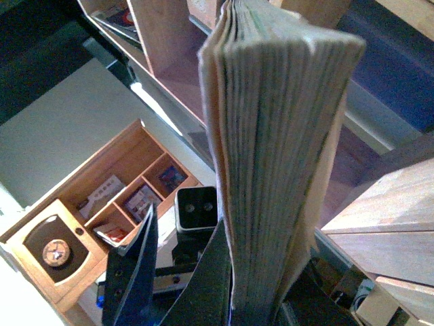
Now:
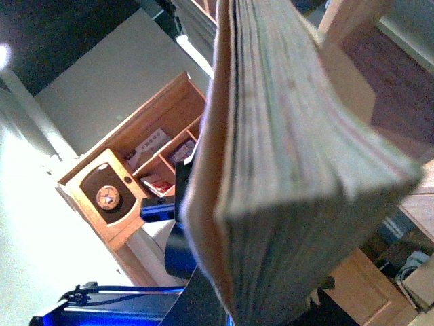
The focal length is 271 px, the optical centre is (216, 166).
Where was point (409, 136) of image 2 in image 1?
[335, 180]
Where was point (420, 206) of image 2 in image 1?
[348, 243]
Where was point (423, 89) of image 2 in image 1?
[341, 140]
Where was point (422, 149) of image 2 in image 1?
[346, 190]
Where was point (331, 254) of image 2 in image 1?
on the gripper
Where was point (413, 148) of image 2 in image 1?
[339, 190]
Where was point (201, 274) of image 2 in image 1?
on the gripper
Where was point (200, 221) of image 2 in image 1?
moved
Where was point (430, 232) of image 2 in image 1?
[361, 265]
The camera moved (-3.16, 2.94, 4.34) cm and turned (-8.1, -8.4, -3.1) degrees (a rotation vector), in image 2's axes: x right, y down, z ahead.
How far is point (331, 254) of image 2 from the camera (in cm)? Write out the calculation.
Same point in image 1: it moves with the camera, so can't triangulate
Depth ≈ 6.8 cm
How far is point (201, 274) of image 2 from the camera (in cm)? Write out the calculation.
Same point in image 1: it moves with the camera, so can't triangulate
Depth ≈ 6.9 cm
